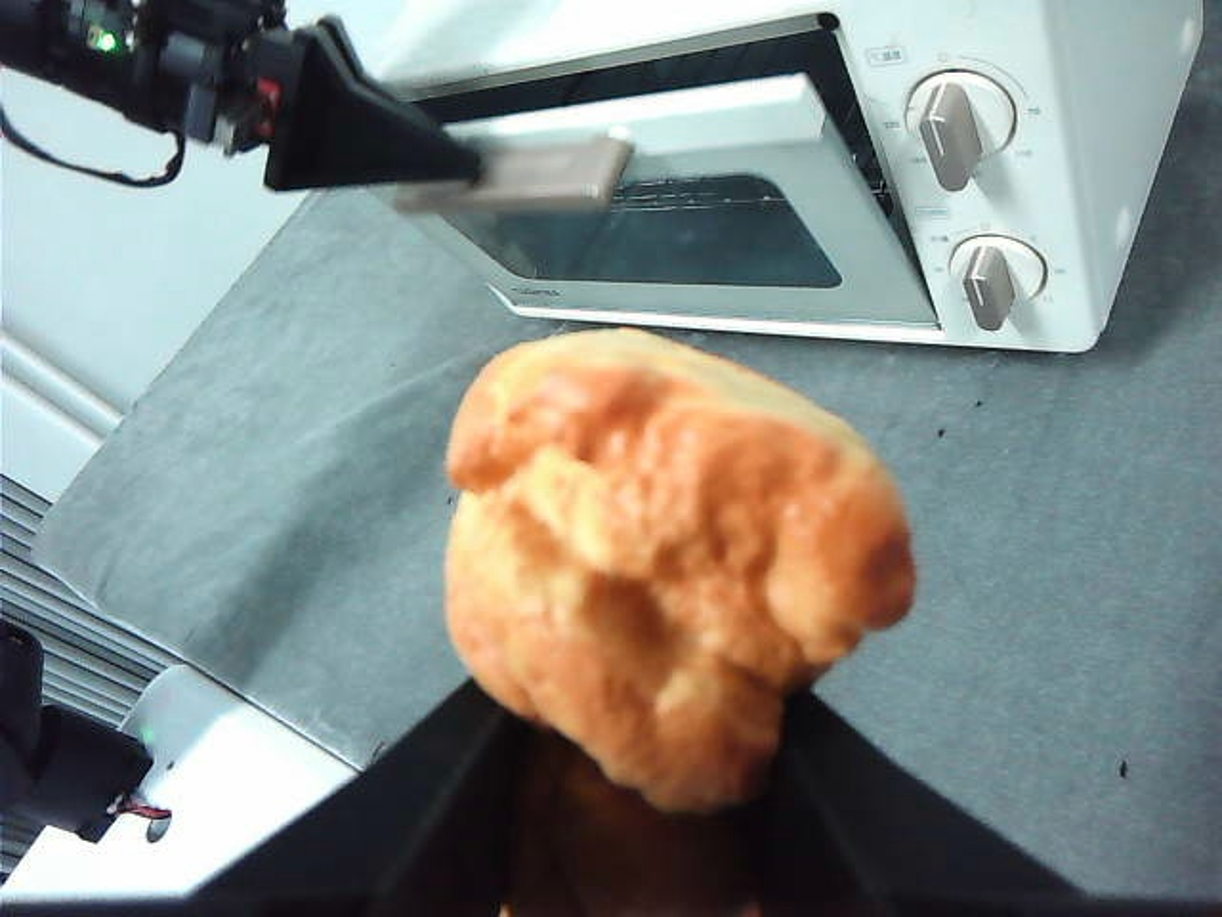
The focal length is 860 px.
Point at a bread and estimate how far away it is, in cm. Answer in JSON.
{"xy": [667, 554], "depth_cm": 8.2}
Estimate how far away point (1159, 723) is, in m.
0.30
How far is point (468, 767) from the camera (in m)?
0.09
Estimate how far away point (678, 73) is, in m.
0.34
